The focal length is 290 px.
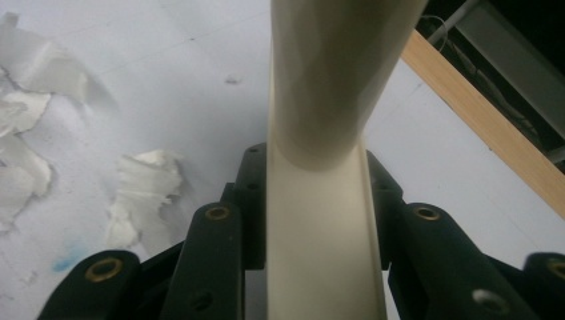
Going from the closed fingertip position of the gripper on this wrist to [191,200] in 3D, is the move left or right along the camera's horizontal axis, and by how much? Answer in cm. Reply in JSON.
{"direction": "left", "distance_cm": 5.3}

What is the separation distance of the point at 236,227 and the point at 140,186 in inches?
3.44

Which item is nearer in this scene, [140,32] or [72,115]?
[72,115]

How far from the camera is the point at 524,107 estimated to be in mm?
1265

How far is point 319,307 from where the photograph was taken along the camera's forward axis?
0.066 meters

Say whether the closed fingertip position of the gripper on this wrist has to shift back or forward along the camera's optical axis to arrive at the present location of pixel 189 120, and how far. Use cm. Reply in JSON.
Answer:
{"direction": "forward", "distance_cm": 4.6}

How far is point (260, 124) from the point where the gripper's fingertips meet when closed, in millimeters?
70

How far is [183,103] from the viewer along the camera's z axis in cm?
16.1

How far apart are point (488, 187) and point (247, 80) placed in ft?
0.646

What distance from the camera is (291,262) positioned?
71 millimetres

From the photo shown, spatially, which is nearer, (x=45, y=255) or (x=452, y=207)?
(x=45, y=255)

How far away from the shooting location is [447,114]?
242 mm

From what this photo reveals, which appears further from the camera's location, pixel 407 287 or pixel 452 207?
pixel 452 207

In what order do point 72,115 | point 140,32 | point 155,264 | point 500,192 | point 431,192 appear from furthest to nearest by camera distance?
point 500,192 > point 431,192 > point 140,32 > point 72,115 > point 155,264

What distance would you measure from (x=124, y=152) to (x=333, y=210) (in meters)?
0.110

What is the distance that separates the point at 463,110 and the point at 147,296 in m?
0.307

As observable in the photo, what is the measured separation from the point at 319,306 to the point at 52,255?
10.9cm

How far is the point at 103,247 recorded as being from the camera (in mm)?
119

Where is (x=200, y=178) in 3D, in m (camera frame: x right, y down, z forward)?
(-0.041, 0.009, 0.146)

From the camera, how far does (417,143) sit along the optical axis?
0.214 m

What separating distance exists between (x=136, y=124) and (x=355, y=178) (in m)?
0.116

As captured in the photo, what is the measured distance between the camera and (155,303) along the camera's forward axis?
0.204 ft

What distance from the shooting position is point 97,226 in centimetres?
12.2

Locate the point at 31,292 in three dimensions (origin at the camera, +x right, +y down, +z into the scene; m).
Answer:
(-0.092, 0.049, 0.106)

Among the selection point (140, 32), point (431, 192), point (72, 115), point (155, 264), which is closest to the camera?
point (155, 264)

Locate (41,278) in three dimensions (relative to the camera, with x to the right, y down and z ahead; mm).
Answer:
(-91, 45, 109)

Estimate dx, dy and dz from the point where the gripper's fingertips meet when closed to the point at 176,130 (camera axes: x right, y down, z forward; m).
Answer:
(-0.065, -0.022, 0.041)
